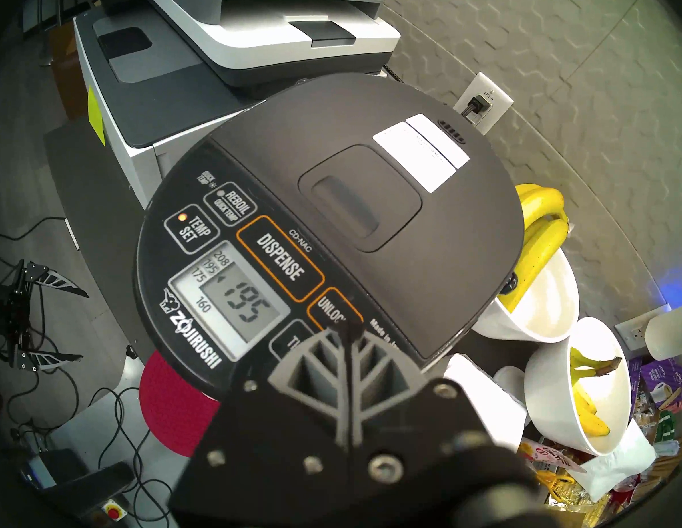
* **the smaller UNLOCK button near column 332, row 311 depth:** 4.9 in
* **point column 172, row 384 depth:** 13.9 in
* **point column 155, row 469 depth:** 33.2 in
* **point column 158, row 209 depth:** 4.8 in
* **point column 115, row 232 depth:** 16.1 in
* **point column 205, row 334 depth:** 4.3 in
